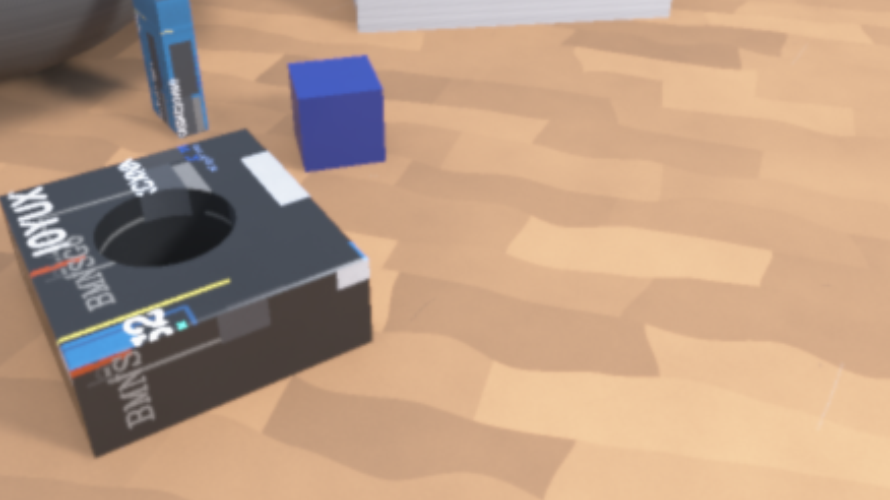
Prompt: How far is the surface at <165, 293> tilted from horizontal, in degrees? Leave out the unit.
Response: 0

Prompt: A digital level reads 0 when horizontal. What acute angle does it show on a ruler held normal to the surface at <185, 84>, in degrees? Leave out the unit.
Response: 0

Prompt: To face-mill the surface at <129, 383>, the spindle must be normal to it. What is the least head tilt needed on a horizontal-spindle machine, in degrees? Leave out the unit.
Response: 0

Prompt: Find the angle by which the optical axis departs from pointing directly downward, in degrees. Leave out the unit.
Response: 53

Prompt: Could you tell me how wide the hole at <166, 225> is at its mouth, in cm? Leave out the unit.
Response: 3

